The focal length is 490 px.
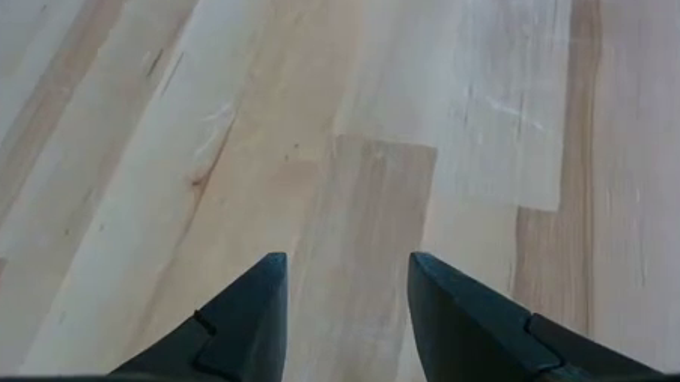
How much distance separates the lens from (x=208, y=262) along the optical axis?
0.181 metres

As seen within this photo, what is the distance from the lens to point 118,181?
0.672 feet

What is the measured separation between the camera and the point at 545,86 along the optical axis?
196 mm

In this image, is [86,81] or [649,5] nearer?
[649,5]

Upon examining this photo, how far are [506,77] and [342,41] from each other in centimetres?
7.3

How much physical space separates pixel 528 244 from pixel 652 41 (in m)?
0.101

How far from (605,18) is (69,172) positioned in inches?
9.33

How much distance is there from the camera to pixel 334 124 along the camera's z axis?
202 mm

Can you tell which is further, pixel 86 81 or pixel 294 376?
pixel 86 81

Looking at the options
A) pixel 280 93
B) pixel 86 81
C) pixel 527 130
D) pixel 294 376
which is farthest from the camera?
pixel 86 81

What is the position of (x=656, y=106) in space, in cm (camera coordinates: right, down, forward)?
(11.5, -3.1, 18.5)

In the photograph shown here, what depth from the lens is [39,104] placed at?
0.234 metres

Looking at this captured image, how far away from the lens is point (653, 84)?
189 mm

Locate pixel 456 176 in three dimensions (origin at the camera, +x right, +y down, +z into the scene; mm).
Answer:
(42, -5, 183)

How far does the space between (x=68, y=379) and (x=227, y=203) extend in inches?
6.23

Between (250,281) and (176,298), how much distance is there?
0.100m

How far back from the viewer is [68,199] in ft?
0.670

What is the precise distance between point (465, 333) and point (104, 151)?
0.190 metres

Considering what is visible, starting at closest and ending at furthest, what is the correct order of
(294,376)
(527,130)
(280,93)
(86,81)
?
(294,376) → (527,130) → (280,93) → (86,81)

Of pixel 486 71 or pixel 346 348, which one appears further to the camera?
pixel 486 71

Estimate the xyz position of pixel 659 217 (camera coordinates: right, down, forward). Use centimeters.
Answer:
(10.4, 0.9, 16.5)

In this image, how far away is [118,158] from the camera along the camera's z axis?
21.1 cm

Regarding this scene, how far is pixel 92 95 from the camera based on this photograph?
9.10 inches
